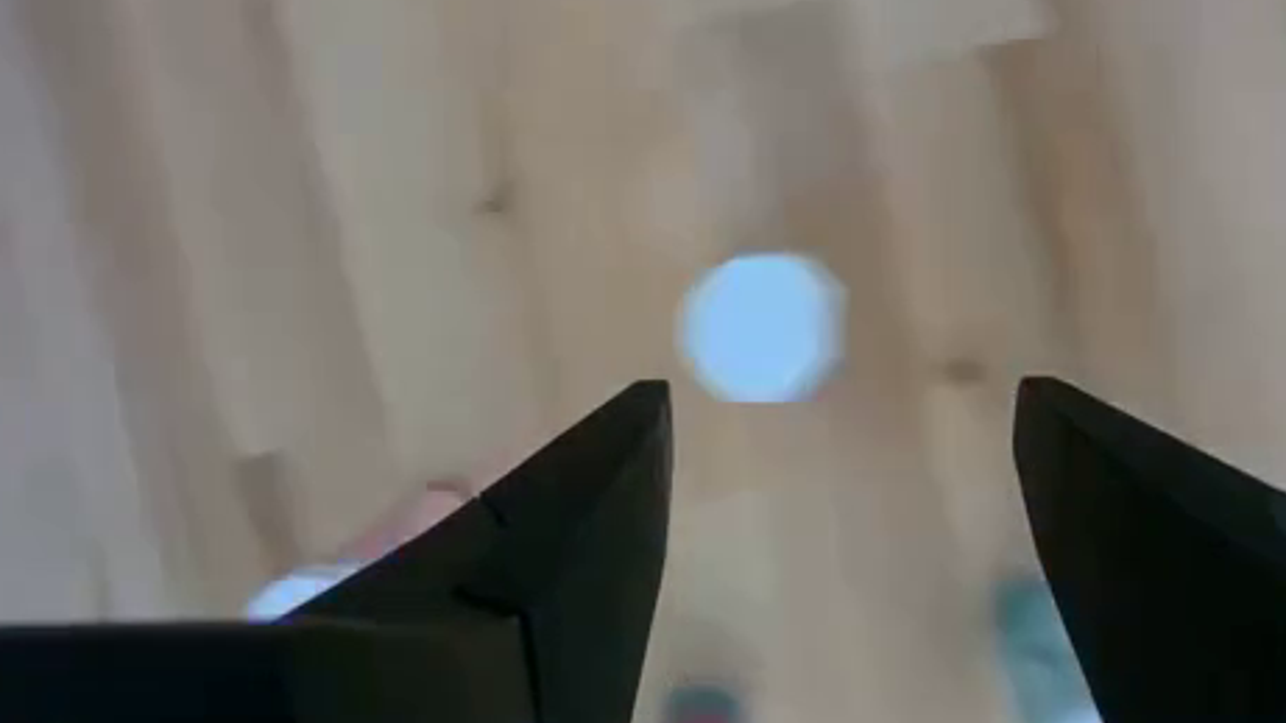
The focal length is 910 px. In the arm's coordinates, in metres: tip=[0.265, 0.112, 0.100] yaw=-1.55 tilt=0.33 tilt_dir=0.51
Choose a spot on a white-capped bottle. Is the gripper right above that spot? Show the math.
White-capped bottle: at (760, 325)
Where the gripper would land: (895, 317)
Offset right in the image ~ -0.022 m
Offset up in the image ~ 0.004 m
Image right, in the arm's axes = (cos(yaw), sin(yaw)) = (cos(-1.55), sin(-1.55)) = (0.021, -1.000)
Image up, in the arm's axes = (-sin(yaw), cos(yaw)) = (1.000, 0.021)
Move = offset right * image right + offset up * image up = -0.022 * (0.021, -1.000) + 0.004 * (1.000, 0.021) = (0.004, 0.022) m
Target = tip + move = (0.265, 0.112) + (0.004, 0.022) = (0.269, 0.134) m
Length of the move = sqrt(0.004**2 + 0.022**2) = 0.022 m
Lined up (within 0.02 m)? 0.022 >= 0.02, so no
